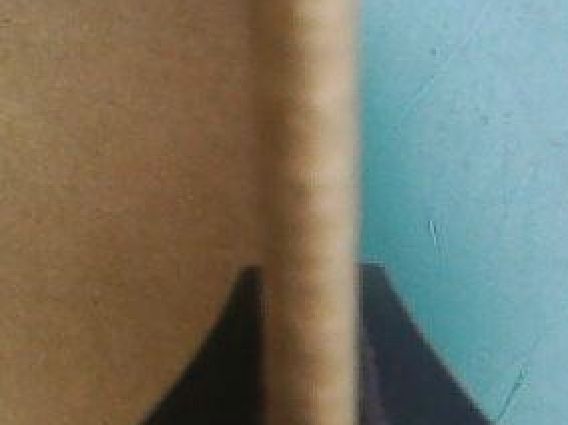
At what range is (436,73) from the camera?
317mm

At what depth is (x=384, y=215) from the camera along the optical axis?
1.045 ft

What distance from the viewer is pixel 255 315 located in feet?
0.348

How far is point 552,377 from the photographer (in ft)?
1.027

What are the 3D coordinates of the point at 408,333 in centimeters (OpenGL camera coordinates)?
(1.2, -1.2, -10.1)

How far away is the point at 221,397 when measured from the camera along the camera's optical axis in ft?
0.298

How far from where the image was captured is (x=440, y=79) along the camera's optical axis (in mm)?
317

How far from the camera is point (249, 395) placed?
3.61 inches

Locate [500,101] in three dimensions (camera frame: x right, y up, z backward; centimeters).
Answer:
(6.9, 3.5, -31.4)

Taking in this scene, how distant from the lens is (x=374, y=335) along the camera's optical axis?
0.342 ft

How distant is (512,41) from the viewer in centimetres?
31.4

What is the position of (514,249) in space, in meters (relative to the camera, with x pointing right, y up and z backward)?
(0.072, -0.011, -0.314)
